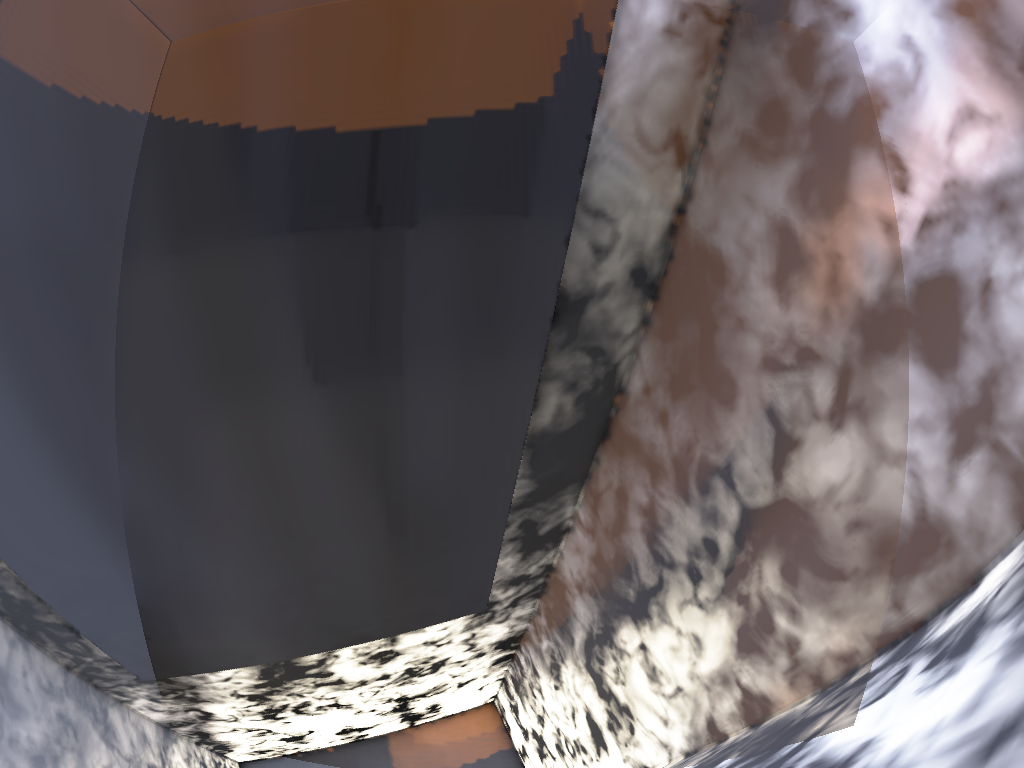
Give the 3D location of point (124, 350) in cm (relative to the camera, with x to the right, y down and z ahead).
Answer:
(-14.5, -1.3, 15.0)

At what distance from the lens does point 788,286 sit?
17.5cm

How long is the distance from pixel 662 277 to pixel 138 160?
231 millimetres

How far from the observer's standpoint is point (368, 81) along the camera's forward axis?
0.436ft

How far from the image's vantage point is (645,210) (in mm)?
215

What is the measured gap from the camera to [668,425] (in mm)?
259

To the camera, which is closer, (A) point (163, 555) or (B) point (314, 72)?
(B) point (314, 72)

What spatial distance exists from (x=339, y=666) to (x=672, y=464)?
36.8 cm

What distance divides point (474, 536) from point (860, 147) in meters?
0.306

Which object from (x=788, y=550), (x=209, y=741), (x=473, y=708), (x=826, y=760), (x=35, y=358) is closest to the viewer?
(x=826, y=760)

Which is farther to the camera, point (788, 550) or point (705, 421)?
point (705, 421)

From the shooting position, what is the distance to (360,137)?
0.473 feet

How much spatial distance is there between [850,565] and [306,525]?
0.866ft

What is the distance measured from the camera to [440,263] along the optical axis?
7.41 inches

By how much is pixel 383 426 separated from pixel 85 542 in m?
0.184

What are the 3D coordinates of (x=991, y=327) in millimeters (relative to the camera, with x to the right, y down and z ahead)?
(143, -17, 102)

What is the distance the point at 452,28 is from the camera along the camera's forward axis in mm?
131

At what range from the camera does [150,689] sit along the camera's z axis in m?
0.323

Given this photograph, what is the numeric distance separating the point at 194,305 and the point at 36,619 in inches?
11.69

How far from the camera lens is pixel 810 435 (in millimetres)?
176

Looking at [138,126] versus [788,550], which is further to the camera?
[788,550]

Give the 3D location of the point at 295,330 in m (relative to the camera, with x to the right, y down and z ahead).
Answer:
(-0.082, -0.020, 0.180)

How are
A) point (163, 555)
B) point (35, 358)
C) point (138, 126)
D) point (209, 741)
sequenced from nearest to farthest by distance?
point (138, 126)
point (35, 358)
point (163, 555)
point (209, 741)
